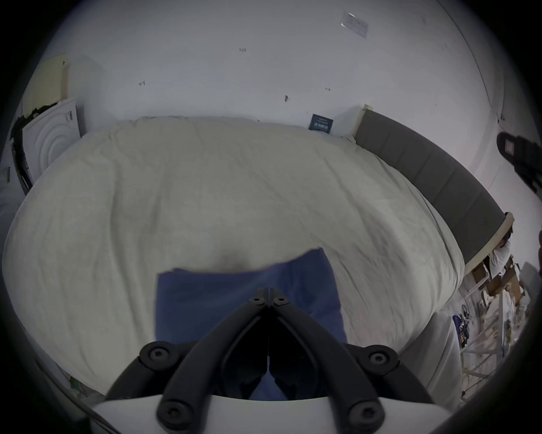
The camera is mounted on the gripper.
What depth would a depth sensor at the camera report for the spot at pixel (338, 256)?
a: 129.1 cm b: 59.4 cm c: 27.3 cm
c: 27.3 cm
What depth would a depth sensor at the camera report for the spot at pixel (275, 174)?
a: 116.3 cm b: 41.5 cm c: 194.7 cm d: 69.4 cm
b: 41.5 cm
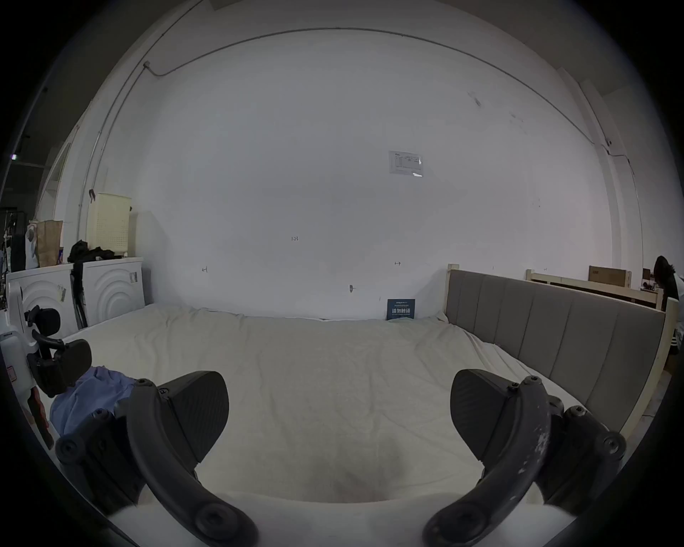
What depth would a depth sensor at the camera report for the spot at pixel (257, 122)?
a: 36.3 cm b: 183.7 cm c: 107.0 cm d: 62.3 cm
c: 107.0 cm
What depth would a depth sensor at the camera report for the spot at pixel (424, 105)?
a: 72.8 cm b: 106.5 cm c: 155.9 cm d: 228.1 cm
b: 106.5 cm
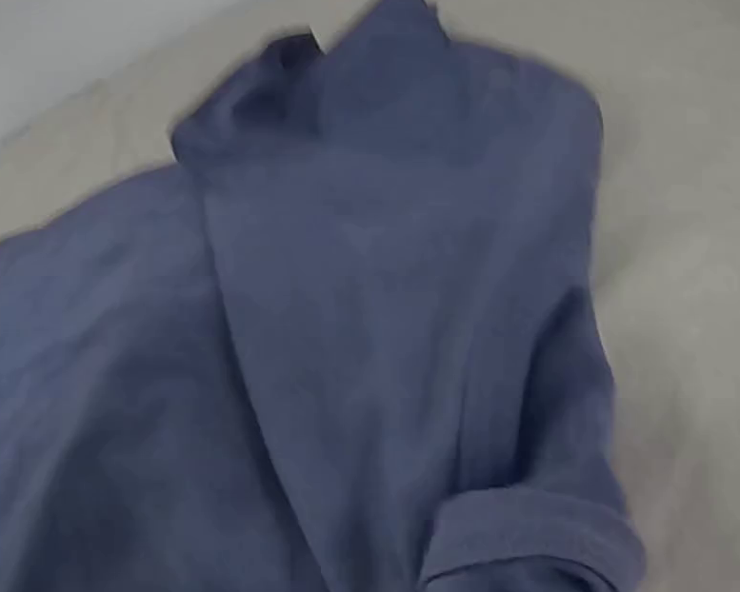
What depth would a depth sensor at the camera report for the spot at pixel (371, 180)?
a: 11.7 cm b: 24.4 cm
b: 24.4 cm
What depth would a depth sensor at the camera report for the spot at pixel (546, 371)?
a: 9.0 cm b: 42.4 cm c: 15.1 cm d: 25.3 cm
c: 15.1 cm
